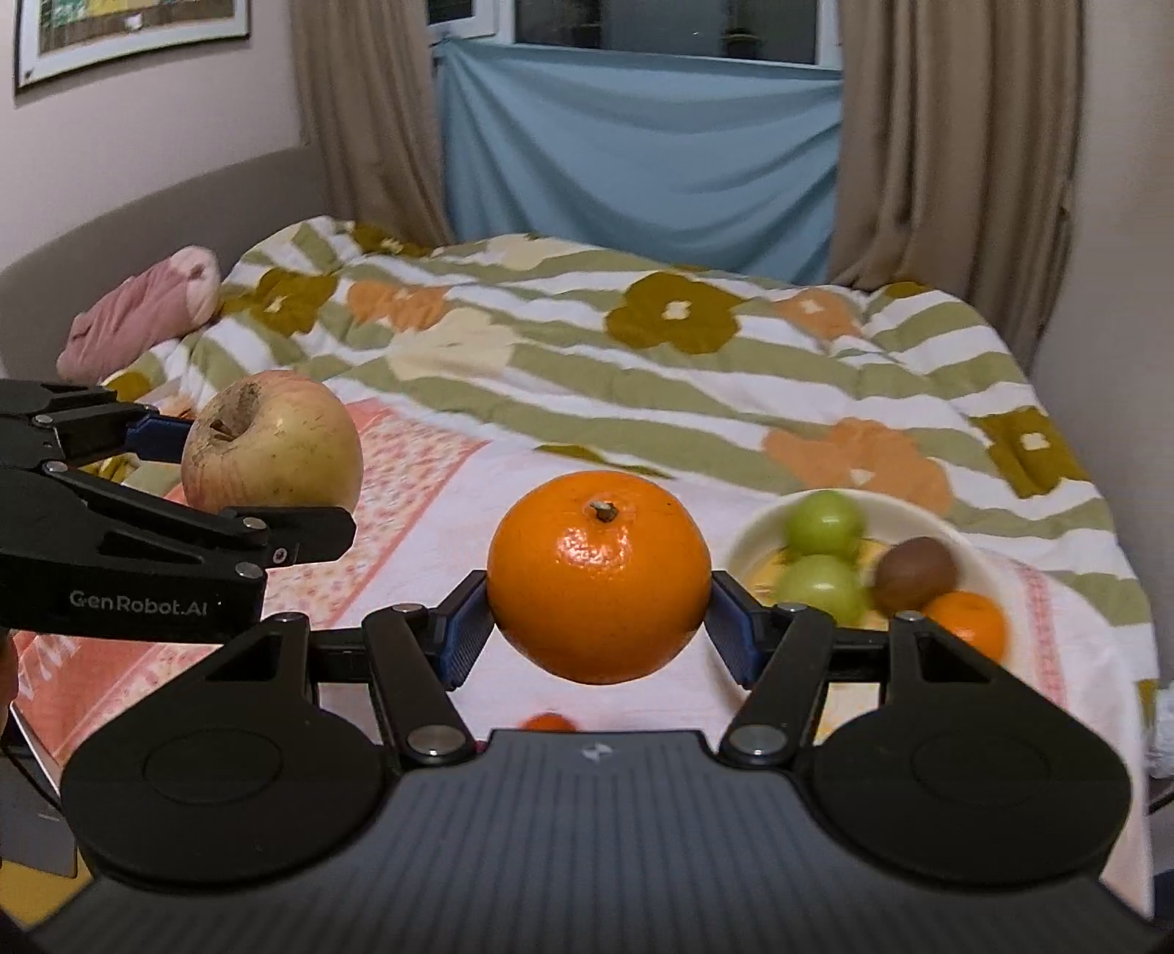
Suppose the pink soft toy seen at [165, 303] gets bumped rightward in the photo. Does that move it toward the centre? Yes
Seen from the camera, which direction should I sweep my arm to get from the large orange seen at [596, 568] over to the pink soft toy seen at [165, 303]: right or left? Left
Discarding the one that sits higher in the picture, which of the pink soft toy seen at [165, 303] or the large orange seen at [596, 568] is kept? The large orange
